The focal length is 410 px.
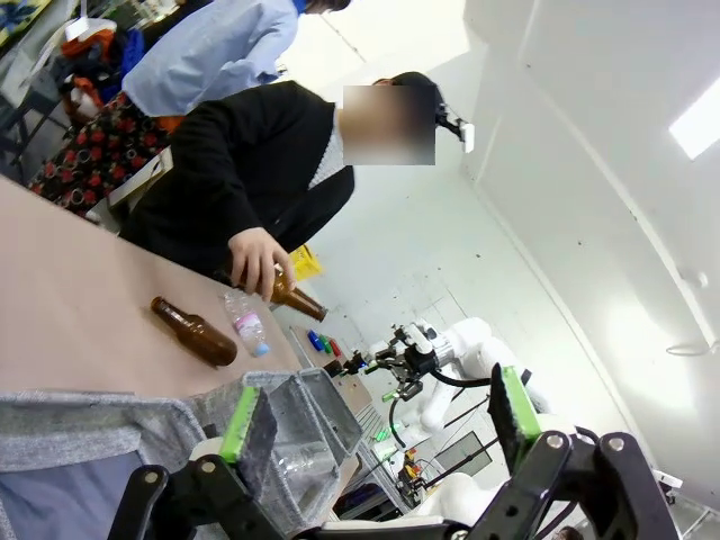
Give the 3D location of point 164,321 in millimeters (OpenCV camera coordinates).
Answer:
(-313, 72, 598)

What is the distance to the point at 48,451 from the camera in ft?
0.813

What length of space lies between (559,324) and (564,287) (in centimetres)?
40.7

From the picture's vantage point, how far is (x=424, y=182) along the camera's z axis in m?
3.736

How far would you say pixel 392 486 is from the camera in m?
1.827

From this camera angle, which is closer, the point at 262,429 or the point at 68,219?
the point at 262,429

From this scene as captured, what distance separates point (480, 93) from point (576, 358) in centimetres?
248.3

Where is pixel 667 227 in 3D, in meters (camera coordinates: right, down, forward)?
(1.591, -0.252, 1.685)

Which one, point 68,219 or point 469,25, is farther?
point 469,25

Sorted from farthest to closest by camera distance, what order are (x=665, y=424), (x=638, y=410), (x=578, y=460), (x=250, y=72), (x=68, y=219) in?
(x=638, y=410)
(x=665, y=424)
(x=250, y=72)
(x=68, y=219)
(x=578, y=460)

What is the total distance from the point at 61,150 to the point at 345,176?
1077mm

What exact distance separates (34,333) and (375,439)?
2.037m

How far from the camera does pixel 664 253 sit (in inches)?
70.90

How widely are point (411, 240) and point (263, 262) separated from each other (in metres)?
3.231

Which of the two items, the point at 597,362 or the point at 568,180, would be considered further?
the point at 597,362

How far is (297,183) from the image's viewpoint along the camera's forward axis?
3.133ft

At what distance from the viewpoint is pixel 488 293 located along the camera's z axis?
11.890 feet

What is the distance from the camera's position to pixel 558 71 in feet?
5.788

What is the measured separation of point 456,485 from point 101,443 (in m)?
0.848

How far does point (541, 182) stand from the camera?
2.649m

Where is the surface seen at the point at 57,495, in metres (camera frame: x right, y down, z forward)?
(-0.248, 0.179, 0.231)

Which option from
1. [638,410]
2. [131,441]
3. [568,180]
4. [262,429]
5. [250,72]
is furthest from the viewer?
[638,410]

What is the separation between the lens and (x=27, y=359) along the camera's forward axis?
0.957 ft
